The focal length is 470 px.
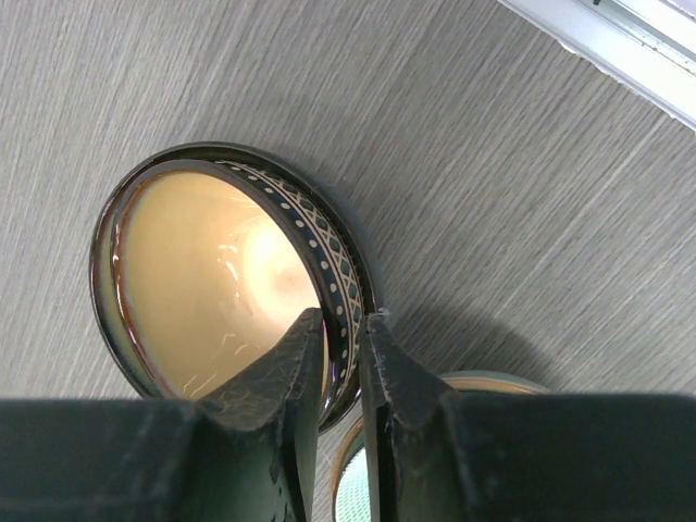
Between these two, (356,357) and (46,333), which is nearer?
(356,357)

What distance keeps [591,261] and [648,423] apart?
0.19 m

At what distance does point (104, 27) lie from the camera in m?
0.24

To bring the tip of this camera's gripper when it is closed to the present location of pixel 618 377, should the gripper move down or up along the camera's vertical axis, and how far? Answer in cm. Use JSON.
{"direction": "down", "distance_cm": 3.2}

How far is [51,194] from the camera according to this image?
0.28m

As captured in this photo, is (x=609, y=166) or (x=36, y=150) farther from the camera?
(x=36, y=150)

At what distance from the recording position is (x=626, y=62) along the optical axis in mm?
180

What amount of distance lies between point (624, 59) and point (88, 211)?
10.89 inches

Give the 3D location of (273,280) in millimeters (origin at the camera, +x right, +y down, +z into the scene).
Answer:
(-34, 9, 213)

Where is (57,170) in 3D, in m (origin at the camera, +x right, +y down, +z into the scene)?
(-0.168, -0.052, 0.270)

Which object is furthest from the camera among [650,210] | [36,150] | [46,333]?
[46,333]

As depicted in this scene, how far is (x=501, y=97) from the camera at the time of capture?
19.5cm

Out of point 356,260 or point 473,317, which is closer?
point 356,260

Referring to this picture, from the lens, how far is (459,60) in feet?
0.64

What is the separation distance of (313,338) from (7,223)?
0.892 ft

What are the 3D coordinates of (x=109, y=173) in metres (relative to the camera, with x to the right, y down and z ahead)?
(-0.132, -0.048, 0.260)

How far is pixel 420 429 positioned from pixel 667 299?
0.20 m

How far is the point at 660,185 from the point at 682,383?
0.283ft

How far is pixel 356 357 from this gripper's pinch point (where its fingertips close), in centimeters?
1.8

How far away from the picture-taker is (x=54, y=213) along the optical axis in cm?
27.8

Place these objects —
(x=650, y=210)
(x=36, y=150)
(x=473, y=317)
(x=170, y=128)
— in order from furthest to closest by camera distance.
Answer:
(x=36, y=150) > (x=170, y=128) > (x=473, y=317) > (x=650, y=210)

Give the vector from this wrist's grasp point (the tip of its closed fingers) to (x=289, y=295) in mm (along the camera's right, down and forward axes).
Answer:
(-24, -4, 63)

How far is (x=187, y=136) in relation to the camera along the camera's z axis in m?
0.24

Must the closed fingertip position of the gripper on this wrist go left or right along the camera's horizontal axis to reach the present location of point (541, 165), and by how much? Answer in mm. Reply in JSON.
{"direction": "right", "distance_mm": 83}

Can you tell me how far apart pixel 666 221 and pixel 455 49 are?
0.11m

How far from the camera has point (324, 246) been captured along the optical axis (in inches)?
6.11

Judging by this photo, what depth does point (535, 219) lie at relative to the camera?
0.662 feet
